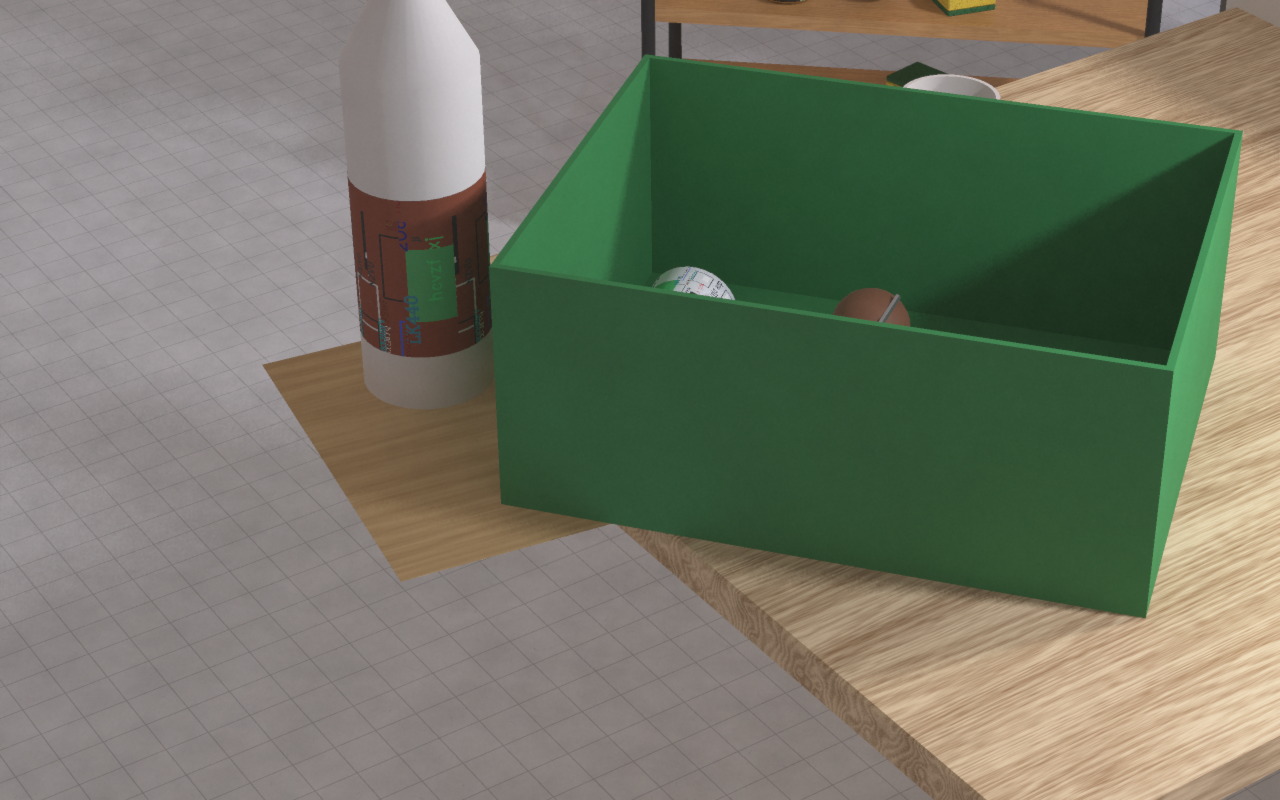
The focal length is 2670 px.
### Is the point at (645,393) in excess of 11 ft from the lens?
no

### quick check: the point at (675,199) or the point at (620,795) closer to cam?
the point at (675,199)

### Say the depth of the point at (1270,161).
6.7 ft

### What's the depth to the point at (848,263)?
6.0 ft

### i need the depth for the point at (517,470)
5.4 ft

### Judging from the image, how far is the point at (1270,161) from the point at (645,393)?
2.2 ft

### How far off is the point at (714,109) from whoever took this picture?
5.9 ft

